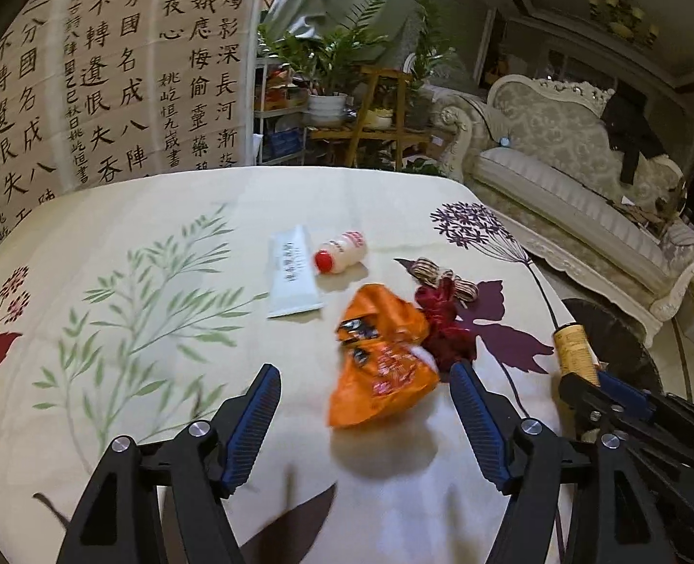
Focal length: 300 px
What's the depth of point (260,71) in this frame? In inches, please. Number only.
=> 38.2
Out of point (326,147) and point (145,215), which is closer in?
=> point (145,215)
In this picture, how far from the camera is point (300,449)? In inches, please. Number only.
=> 5.1
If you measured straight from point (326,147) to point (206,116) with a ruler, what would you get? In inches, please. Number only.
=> 26.6
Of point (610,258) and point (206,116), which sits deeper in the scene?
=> point (610,258)
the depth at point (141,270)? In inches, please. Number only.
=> 8.3
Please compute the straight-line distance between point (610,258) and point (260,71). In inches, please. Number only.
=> 72.7
